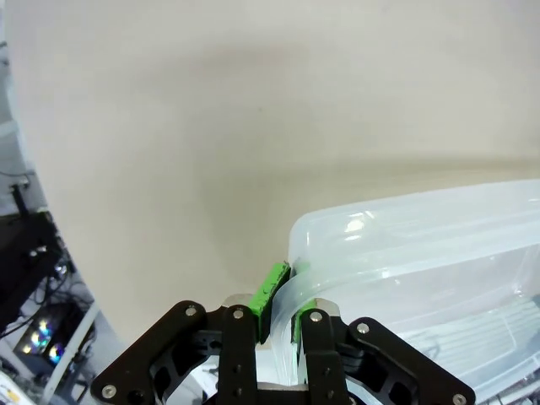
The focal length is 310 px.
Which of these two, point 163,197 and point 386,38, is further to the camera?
point 163,197

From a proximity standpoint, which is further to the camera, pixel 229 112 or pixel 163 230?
pixel 163 230

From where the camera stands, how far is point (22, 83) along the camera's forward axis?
0.200 m

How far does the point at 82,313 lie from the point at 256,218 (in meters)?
1.736

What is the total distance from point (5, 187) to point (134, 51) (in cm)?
151.2

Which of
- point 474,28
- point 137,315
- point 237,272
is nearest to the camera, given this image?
point 474,28

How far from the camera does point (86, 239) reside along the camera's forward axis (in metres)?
0.276

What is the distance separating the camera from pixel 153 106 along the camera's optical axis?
0.705 ft

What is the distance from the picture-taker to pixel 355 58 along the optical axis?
7.66 inches

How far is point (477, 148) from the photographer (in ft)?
0.721

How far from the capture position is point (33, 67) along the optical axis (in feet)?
0.637

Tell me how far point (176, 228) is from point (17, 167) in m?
1.404

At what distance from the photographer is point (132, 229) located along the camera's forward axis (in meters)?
0.268

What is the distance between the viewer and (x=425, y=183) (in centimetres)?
23.7

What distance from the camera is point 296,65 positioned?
7.84 inches

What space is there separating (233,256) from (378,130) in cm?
16.6

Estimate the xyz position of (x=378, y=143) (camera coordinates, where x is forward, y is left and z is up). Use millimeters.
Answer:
(223, -84, 49)

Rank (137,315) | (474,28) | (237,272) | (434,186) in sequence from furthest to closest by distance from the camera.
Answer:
(137,315) → (237,272) → (434,186) → (474,28)

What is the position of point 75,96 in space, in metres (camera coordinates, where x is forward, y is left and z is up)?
(0.210, 0.164, 0.093)

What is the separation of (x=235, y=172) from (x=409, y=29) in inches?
6.86

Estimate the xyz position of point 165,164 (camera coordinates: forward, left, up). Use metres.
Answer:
(0.237, 0.084, 0.035)

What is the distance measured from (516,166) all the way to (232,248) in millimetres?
286

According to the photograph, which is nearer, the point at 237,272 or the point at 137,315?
the point at 237,272
